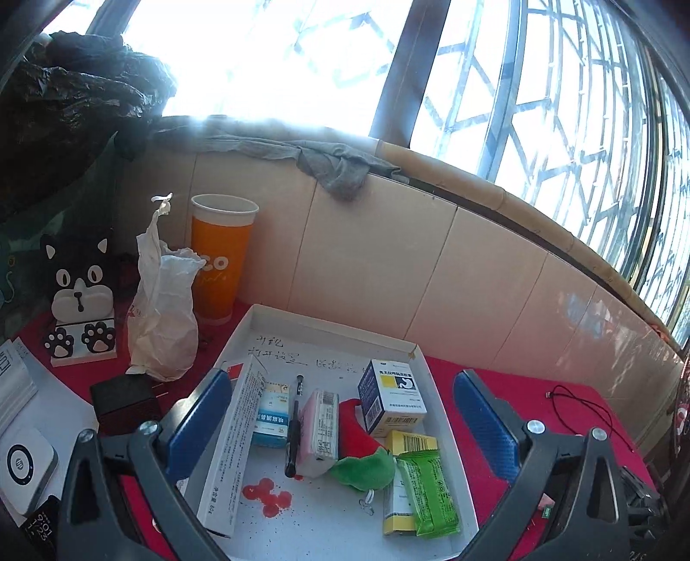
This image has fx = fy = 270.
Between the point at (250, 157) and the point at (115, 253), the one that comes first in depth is the point at (250, 157).
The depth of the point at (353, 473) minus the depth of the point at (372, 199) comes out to -16.3 cm.
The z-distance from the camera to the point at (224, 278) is 31.3 cm.
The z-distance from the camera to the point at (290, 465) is 18.7 cm.
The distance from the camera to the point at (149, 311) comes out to 18.5 cm.
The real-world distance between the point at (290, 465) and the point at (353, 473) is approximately 5.3 cm.
